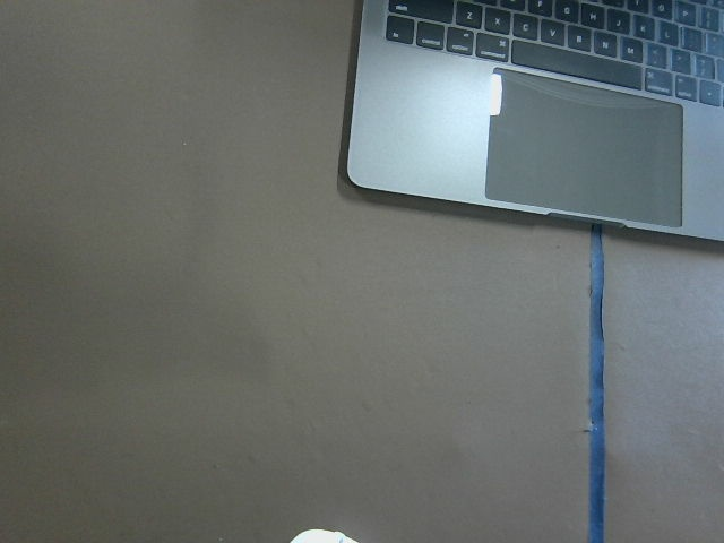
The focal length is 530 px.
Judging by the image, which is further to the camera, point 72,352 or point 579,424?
point 579,424

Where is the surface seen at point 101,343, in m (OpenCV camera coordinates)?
(-0.137, 0.036, 0.276)

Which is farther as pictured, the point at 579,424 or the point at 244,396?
the point at 579,424

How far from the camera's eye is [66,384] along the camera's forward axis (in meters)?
0.270

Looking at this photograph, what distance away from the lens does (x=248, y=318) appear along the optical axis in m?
0.291

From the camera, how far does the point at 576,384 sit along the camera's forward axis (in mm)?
323

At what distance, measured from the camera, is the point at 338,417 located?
294mm

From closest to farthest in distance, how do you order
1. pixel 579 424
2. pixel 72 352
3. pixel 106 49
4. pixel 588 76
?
pixel 72 352
pixel 106 49
pixel 579 424
pixel 588 76

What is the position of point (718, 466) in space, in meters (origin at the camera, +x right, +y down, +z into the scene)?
(0.228, 0.123, 0.335)

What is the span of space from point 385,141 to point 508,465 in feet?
0.670

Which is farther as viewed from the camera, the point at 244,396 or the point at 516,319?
the point at 516,319

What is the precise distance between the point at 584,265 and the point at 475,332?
0.085 meters

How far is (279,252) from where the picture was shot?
299 millimetres

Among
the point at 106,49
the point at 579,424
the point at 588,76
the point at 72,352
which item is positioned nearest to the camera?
the point at 72,352

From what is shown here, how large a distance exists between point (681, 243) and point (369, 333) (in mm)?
220

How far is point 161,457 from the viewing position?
274mm

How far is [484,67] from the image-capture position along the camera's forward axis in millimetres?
330

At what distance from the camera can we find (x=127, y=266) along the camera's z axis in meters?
0.282

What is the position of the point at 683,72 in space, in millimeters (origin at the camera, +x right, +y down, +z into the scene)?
(219, -138, 357)

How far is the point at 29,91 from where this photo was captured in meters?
0.284

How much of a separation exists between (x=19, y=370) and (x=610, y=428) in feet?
1.100

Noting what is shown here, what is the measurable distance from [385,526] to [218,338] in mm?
139

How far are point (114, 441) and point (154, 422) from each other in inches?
0.83
